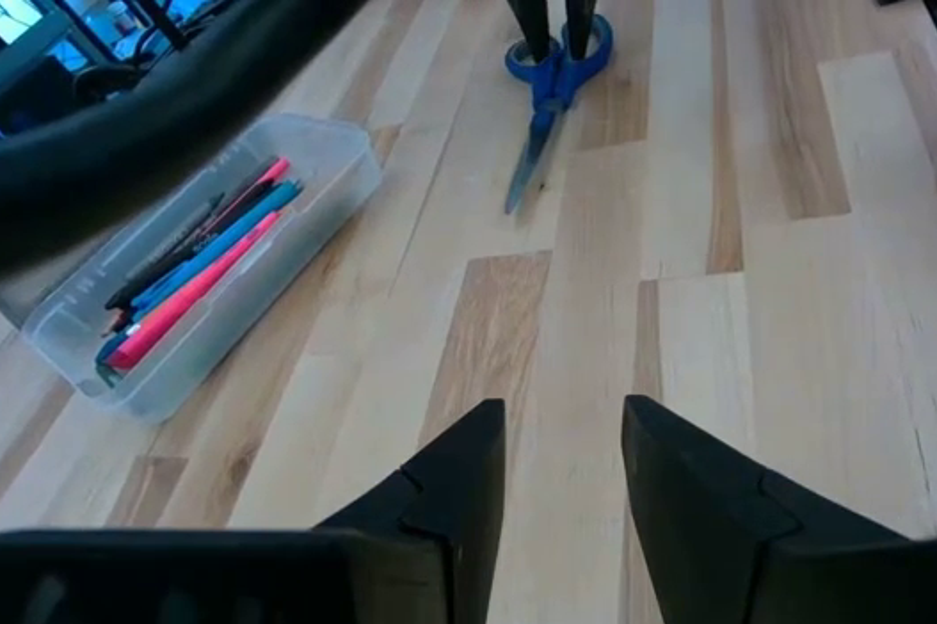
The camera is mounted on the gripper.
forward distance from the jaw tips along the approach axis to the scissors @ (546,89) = 30.3cm
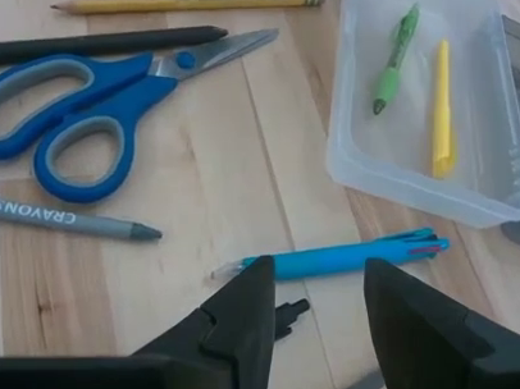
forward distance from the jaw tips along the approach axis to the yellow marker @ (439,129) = 19.3cm
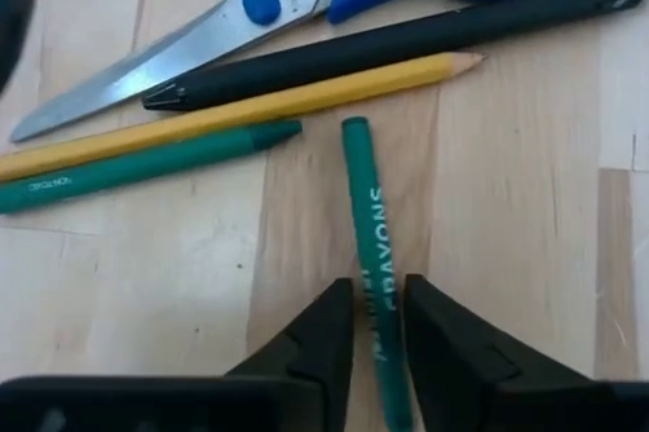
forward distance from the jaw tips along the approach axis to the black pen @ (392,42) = 0.6cm
